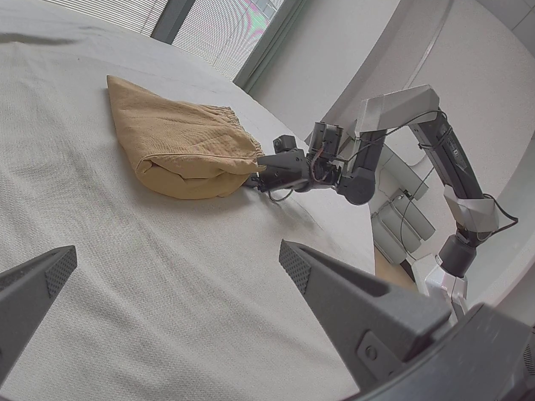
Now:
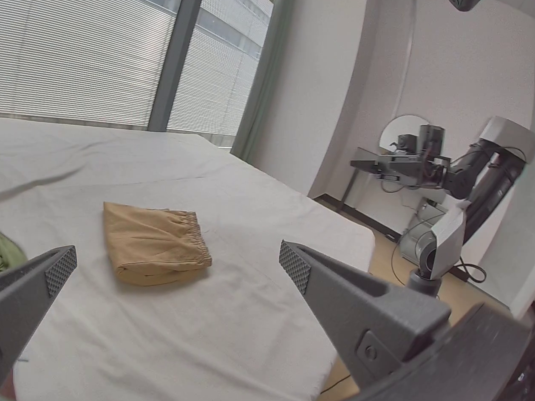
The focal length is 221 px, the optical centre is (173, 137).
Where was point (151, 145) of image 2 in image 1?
[158, 49]
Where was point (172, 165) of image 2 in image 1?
[183, 73]
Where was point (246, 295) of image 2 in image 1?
[294, 231]
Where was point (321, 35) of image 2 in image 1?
out of view
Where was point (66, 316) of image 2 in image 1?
[38, 248]
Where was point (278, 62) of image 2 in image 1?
[302, 11]
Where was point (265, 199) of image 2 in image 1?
[279, 135]
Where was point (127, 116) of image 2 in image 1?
[132, 17]
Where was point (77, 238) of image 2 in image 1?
[70, 112]
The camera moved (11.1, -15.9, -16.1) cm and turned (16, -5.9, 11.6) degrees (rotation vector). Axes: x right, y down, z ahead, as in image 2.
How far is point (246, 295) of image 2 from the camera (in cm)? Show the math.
Same point in image 1: (294, 231)
Lens distortion: too large to triangulate
Depth ≈ 41.7 cm
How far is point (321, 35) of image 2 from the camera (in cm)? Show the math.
Same point in image 1: out of view, so can't triangulate
Depth ≈ 173.3 cm
